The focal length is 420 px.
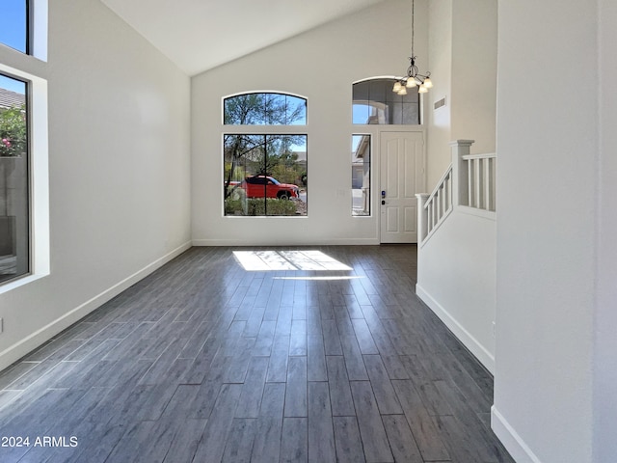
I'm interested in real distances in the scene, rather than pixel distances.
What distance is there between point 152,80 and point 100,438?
5.16 metres

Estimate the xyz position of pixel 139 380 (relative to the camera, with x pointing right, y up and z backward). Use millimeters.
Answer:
(-1088, -958, -2676)

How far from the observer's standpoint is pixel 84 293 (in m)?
4.01

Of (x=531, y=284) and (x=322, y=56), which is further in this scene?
(x=322, y=56)

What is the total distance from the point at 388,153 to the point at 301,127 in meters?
1.85

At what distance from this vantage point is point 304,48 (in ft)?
26.8

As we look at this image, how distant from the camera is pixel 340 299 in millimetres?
4562

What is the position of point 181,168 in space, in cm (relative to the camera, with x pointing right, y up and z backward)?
(-229, 114, -753)

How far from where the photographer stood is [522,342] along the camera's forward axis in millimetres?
1840

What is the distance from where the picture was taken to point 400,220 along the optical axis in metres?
8.53

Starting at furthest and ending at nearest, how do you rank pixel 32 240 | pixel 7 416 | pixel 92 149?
pixel 92 149 > pixel 32 240 > pixel 7 416

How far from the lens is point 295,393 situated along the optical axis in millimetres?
2512

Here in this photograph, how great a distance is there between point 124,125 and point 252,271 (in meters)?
2.53

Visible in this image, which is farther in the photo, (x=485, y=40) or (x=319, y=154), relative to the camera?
(x=319, y=154)

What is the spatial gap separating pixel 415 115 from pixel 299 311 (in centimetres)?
584

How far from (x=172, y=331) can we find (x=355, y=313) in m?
1.71

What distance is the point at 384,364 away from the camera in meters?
2.92

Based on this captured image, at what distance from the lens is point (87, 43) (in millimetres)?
4070

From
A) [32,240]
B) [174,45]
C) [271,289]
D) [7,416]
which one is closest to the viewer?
[7,416]

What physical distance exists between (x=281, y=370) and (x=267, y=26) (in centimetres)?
603

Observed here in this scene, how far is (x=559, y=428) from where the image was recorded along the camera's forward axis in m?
1.54

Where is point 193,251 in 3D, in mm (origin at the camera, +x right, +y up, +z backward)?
(-2139, -367, -7727)

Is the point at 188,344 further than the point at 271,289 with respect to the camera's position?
No
